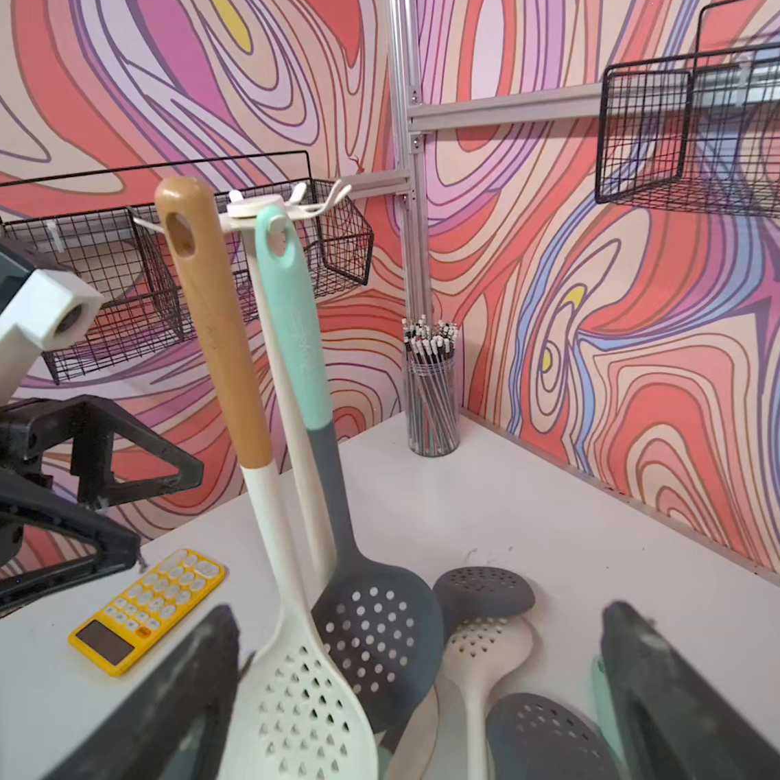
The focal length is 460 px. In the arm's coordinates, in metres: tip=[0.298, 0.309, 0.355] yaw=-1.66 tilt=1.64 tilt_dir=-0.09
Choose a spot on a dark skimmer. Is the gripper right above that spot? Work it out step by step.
Dark skimmer: at (374, 627)
Going straight down, the gripper lands: below the picture
Error right in the picture ≈ -0.040 m
Error up in the picture ≈ 0.167 m
Picture right, in the arm's axes = (cos(yaw), sin(yaw)) = (cos(-1.66), sin(-1.66)) = (-0.089, -0.996)
Picture up, in the arm's axes = (-sin(yaw), cos(yaw)) = (0.996, -0.089)
Move = error right × picture right + error up × picture up = -0.040 × (-0.089, -0.996) + 0.167 × (0.996, -0.089) = (0.170, 0.025) m
Target = tip + move = (0.298, 0.309) + (0.170, 0.025) = (0.468, 0.334) m
Length of the move = √(0.170² + 0.025²) = 0.172 m
Lined up (within 0.02 m)? 0.172 ≥ 0.02, so no
